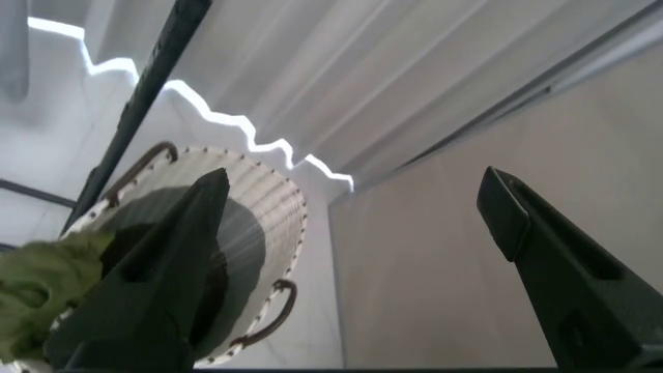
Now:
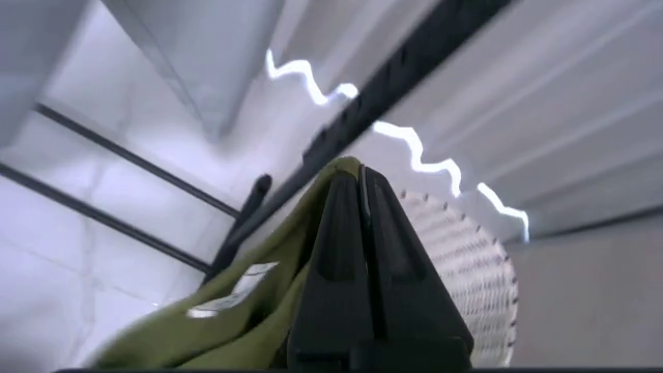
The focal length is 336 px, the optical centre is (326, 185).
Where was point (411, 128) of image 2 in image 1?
[243, 116]
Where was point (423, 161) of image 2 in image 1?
[256, 142]
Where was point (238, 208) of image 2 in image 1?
[74, 198]
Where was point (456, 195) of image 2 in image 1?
[290, 167]
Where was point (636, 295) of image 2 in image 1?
[411, 215]
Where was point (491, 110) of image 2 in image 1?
[299, 93]
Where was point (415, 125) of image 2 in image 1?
[246, 113]
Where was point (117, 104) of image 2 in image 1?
out of view
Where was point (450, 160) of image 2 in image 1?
[281, 139]
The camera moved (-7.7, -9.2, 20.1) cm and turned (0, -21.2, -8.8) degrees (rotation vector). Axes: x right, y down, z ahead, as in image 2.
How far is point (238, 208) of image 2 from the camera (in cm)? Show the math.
In image 1: (74, 198)
Lens distortion: small
Corrected for the turn = (74, 198) rotated by (0, 21.2, 8.8) degrees = (232, 172)
Shift in y = 172 - 208 = -36 px
Pixels from centre = 172 - 185 = -13 px
Depth = (focal length · move down - pixels from centre · move ahead) / shift = (336 · (-9.2) - (-13) · 20.1) / (-36) = (-3091.2 - (-261.3)) / (-36) = -2829.9 / (-36) = 78.6 cm
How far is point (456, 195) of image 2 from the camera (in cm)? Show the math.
In image 1: (290, 167)
Lens distortion: small
Corrected for the turn = (290, 167) rotated by (0, 21.2, 8.8) degrees = (419, 171)
Shift in x = 419 - 456 = -37 px
Pixels from centre = 419 - 326 = 93 px
Depth = (focal length · move right - pixels from centre · move ahead) / shift = (336 · (-7.7) - 93 · 20.1) / (-37) = (-2587.2 - 1869.3) / (-37) = -4456.5 / (-37) = 120.4 cm
